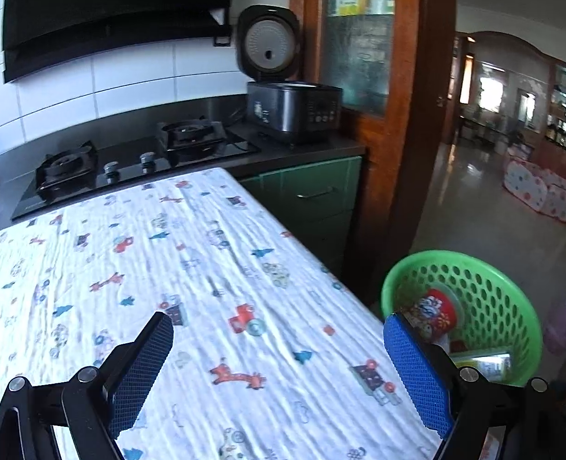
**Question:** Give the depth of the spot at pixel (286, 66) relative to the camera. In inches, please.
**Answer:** 38.0 in

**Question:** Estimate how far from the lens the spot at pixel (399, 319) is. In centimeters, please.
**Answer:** 10.1 cm

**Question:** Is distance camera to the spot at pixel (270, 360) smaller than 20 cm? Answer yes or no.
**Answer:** no

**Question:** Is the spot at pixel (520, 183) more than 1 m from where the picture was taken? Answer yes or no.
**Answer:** yes

